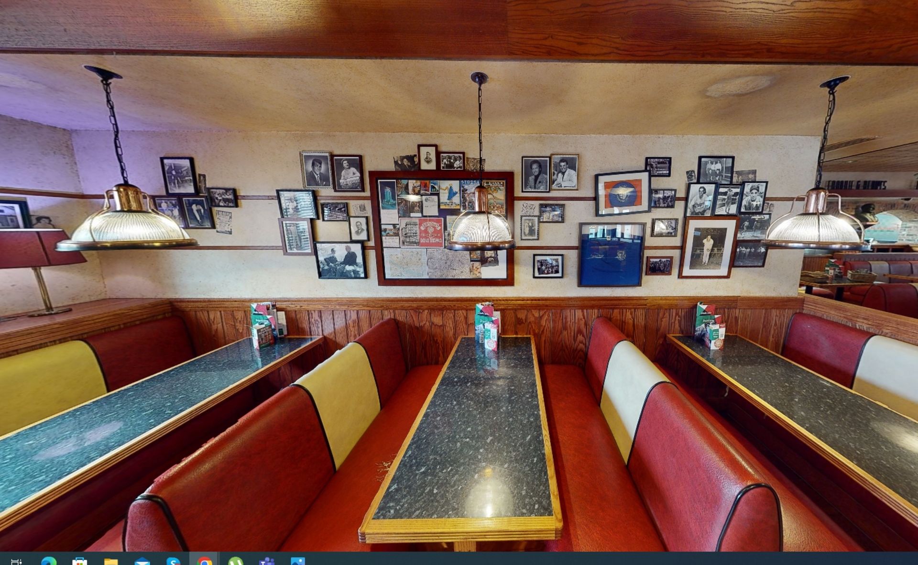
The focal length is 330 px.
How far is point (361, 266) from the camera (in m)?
2.614
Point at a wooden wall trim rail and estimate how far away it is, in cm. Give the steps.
Position in the image: (497, 300)
Opposite edges: (172, 300), (801, 300)
Apparent span = 801 - 172 = 629 px
Physical span ~ 495.8 cm
Depth = focal length * physical span / apparent span = 330 * 495.8 / 629 = 260.1 cm
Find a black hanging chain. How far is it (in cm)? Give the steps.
Position in the image: (114, 127)
Opposite edges: (104, 78), (126, 184)
Apparent span = sqrt((126 - 104)**2 + (184 - 78)**2) = 108 px
Physical span ~ 57.8 cm
Depth = focal length * physical span / apparent span = 330 * 57.8 / 108 = 176.6 cm
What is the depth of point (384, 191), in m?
2.508
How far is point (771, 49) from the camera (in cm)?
128.7
